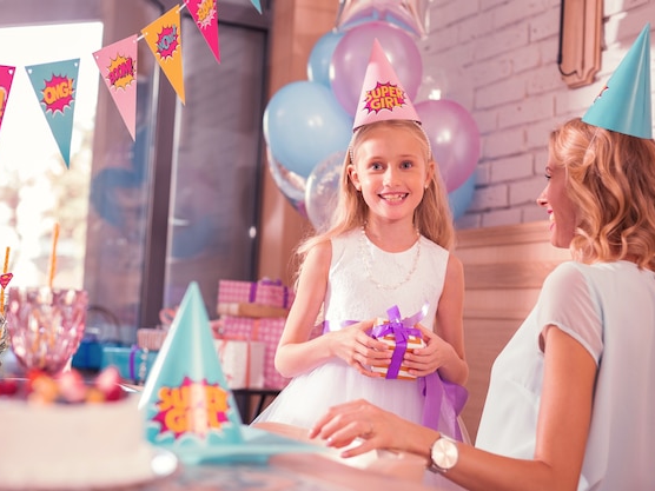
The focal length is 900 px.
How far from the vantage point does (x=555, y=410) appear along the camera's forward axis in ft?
4.08

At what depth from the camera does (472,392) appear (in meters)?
3.10

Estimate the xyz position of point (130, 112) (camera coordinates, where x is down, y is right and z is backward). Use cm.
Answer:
(-40, -59, -270)

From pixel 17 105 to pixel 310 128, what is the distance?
141 cm

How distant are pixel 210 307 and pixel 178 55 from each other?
208 centimetres

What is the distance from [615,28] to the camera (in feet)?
9.40

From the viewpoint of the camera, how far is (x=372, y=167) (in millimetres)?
2183

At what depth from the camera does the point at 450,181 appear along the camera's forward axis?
9.88ft

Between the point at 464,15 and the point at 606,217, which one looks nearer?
the point at 606,217

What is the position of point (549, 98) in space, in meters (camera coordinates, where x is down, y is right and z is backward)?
(-0.51, 0.77, -3.10)

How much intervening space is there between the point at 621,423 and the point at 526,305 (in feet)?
5.33

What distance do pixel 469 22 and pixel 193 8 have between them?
1310 millimetres

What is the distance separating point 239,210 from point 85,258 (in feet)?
2.76

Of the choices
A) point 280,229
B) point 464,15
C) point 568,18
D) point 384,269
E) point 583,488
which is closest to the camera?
point 583,488

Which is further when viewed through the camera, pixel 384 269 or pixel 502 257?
pixel 502 257

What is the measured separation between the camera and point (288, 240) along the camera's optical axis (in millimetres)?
4303

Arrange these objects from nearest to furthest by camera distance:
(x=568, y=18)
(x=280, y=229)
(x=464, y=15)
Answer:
(x=568, y=18) → (x=464, y=15) → (x=280, y=229)

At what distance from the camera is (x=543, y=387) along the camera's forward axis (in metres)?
1.27

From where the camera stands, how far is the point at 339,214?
2.34 m

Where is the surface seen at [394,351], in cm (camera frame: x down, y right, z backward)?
(22, 14, -185)

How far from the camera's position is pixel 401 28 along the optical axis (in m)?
3.25

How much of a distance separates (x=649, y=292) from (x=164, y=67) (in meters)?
1.74

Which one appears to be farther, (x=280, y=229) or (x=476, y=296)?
(x=280, y=229)
